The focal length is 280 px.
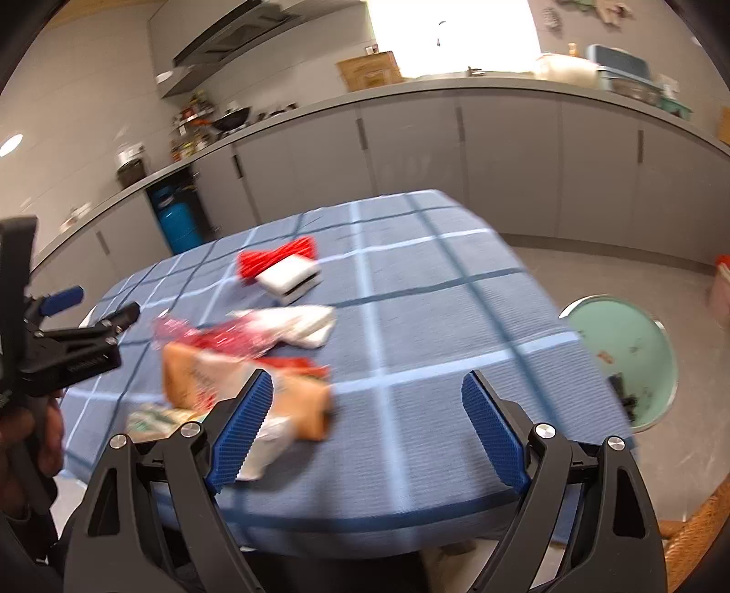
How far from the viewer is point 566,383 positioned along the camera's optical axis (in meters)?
0.159

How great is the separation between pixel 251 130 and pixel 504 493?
1689 millimetres

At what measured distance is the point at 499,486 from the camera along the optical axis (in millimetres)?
123

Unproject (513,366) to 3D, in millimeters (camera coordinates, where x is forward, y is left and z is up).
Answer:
(186, -110, -49)

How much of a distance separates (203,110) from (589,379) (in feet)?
9.004

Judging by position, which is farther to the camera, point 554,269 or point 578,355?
point 554,269

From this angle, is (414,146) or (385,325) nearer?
(385,325)

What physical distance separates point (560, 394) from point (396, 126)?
1.195 m

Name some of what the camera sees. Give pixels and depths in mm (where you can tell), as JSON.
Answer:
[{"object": "red wrapper", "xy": [215, 338], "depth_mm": 219}, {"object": "orange packet", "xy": [301, 403], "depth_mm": 168}, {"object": "crumpled tissue", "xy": [297, 322], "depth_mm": 252}, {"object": "tabletop", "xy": [411, 292], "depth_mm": 288}, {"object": "bin", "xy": [639, 361]}, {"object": "white block", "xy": [290, 276], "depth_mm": 312}]

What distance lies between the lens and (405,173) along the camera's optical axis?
1167 millimetres

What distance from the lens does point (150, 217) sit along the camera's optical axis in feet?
4.338

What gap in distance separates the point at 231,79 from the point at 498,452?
2619 mm

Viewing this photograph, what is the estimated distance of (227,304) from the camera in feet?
1.113

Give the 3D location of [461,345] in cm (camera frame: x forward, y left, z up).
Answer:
(21.6, -7.7, -3.6)

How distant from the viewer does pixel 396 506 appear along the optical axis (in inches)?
5.09

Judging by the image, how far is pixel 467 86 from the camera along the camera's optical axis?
806 millimetres

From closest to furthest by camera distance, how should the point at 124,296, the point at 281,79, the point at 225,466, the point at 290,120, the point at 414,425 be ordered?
the point at 225,466
the point at 414,425
the point at 124,296
the point at 290,120
the point at 281,79

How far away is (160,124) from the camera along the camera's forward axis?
1.548 meters
